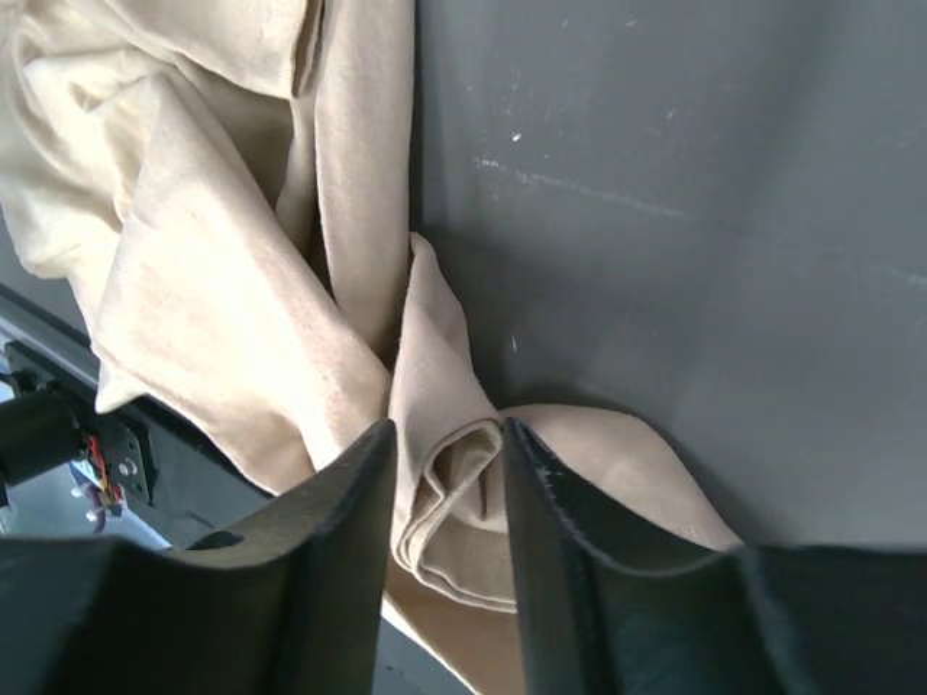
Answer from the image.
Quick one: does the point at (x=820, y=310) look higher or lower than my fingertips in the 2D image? Higher.
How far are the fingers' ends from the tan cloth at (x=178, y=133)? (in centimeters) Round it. 14 cm.
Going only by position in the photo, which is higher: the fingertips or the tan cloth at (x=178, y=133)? The tan cloth at (x=178, y=133).
